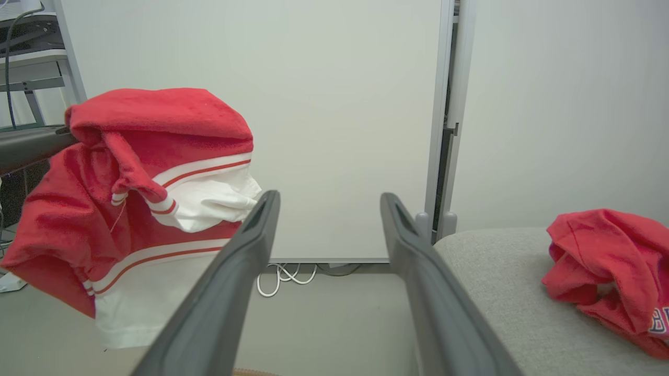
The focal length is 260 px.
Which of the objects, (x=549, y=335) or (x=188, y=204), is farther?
(x=549, y=335)

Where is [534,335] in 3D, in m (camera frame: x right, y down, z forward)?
(0.213, 0.158, 0.257)

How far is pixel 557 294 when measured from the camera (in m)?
0.279

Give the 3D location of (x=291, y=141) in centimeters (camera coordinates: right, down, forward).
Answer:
(-11.4, -12.4, 71.1)

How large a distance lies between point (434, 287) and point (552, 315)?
324mm

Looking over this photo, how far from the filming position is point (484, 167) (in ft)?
2.310

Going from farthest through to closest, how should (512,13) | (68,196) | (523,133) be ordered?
(523,133) → (512,13) → (68,196)

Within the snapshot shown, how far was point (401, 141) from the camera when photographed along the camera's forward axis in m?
0.693

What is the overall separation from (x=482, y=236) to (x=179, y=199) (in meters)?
0.466

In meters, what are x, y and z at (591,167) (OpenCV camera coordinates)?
(0.727, -0.051, 0.681)

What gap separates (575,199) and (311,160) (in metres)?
0.781

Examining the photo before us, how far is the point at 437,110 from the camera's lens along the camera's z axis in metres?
0.659

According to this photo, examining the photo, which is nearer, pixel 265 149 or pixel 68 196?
pixel 68 196

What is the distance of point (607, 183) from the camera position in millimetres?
694

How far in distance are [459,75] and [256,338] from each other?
2.797 ft

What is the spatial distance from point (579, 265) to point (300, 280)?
75.4 centimetres

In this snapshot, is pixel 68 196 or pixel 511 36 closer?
pixel 68 196

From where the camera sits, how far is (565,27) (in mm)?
565

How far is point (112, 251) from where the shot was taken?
7.37 inches

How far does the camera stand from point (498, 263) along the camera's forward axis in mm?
367

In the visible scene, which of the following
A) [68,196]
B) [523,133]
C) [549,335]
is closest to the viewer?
[68,196]

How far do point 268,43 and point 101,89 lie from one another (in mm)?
497

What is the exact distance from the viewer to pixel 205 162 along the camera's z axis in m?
0.198
